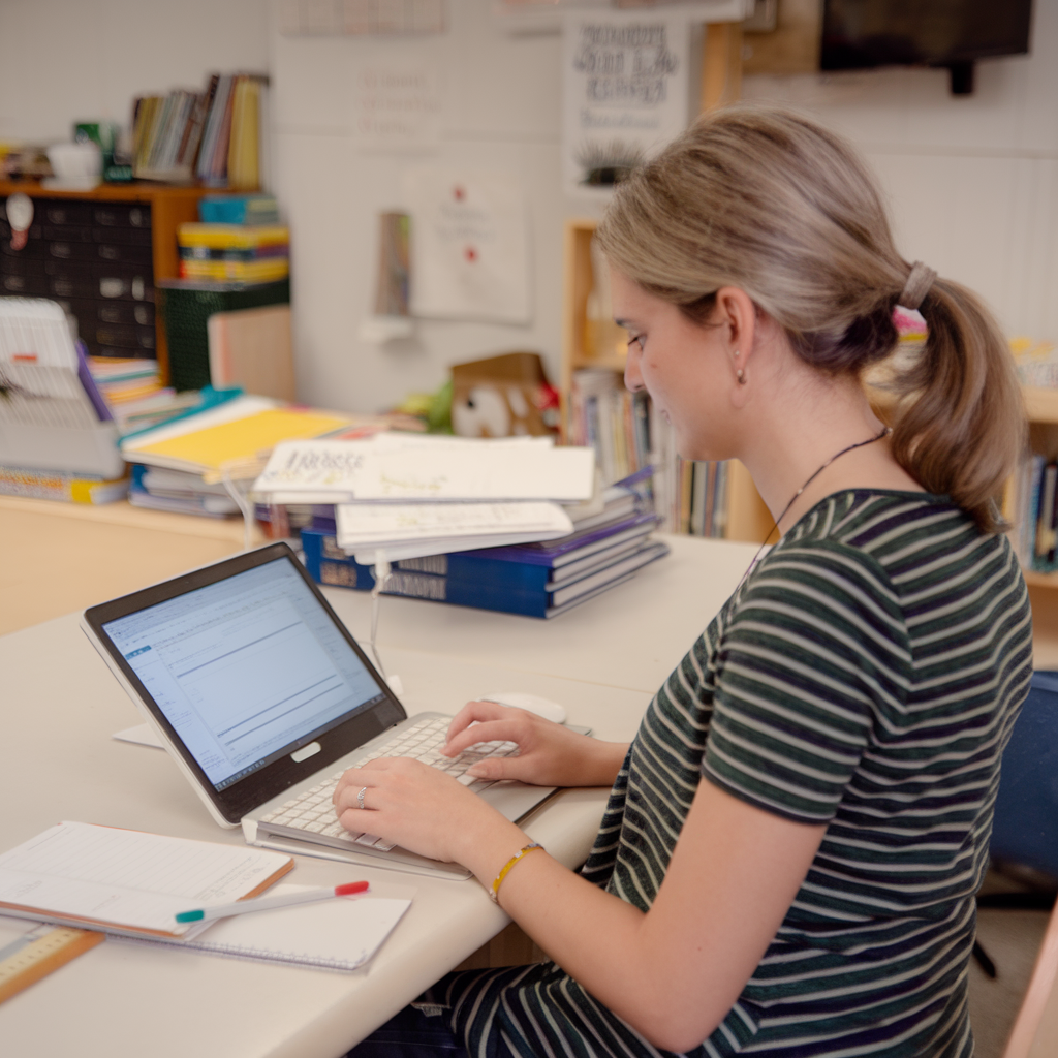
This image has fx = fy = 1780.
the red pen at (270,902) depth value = 1.12 meters
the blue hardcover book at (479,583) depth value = 1.69 meters
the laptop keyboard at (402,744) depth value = 1.34 meters
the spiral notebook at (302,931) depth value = 1.10 meters
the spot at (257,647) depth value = 1.33 meters
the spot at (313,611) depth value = 1.39 meters
